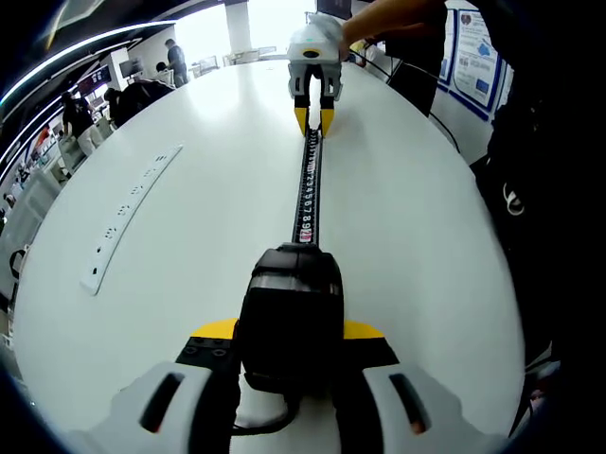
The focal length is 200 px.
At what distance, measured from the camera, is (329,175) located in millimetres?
243

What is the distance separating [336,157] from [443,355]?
0.895ft

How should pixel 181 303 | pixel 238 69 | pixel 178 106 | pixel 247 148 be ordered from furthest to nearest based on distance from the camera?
pixel 238 69 > pixel 178 106 > pixel 247 148 > pixel 181 303

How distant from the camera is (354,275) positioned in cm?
16.4

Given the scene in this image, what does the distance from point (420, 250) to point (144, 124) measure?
81.3 cm

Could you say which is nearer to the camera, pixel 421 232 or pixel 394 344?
pixel 394 344

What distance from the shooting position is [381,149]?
285 millimetres

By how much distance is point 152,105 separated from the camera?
0.656m

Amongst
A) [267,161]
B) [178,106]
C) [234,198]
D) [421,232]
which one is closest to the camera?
[421,232]

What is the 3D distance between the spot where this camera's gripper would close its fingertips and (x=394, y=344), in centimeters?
8.3

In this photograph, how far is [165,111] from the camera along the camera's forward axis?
0.520 m

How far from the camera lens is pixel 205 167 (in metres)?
0.262

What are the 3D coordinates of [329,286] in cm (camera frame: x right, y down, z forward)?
(1.3, 2.3, 7.7)

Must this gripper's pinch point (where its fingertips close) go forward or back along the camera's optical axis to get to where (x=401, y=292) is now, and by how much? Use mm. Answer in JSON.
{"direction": "forward", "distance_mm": 37}

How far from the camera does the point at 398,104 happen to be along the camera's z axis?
466mm

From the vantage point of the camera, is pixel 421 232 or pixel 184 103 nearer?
pixel 421 232

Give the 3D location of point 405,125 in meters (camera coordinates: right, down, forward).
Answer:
(0.249, -0.235, 0.362)

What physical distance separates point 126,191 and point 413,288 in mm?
425

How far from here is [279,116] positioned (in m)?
0.362

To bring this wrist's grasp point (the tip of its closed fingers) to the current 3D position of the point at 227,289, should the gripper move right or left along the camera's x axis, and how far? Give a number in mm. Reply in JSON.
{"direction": "left", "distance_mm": 62}

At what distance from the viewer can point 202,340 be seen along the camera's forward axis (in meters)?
0.076

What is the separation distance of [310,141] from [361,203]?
0.135 m

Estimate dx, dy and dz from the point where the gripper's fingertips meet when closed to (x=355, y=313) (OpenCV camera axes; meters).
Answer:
(0.044, 0.010, 0.029)

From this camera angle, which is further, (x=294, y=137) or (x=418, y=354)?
(x=294, y=137)

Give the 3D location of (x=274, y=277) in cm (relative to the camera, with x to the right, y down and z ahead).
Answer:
(-0.9, 2.0, 8.0)

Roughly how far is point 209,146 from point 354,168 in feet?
0.790

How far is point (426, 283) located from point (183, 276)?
230 millimetres
